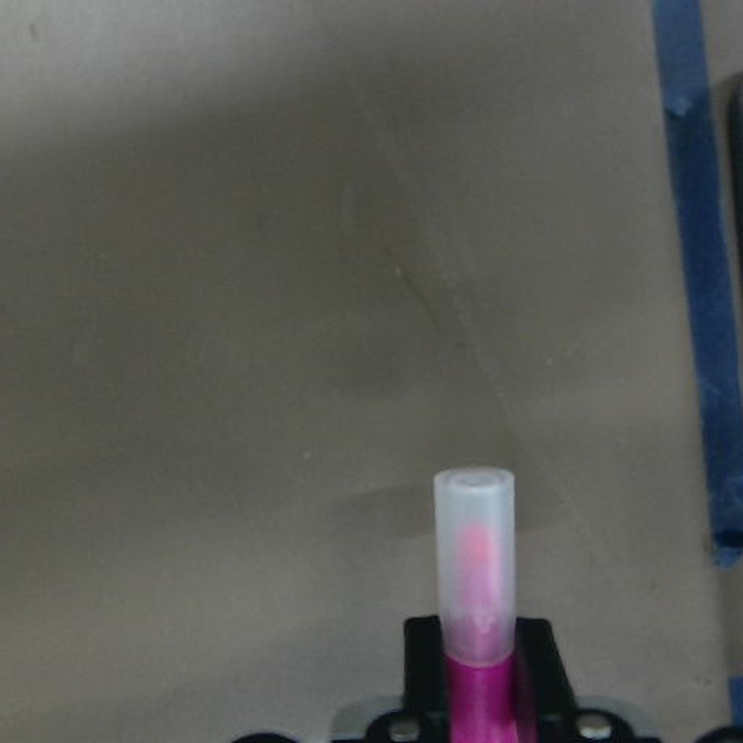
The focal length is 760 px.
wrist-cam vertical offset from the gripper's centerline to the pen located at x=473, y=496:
1.5 inches up
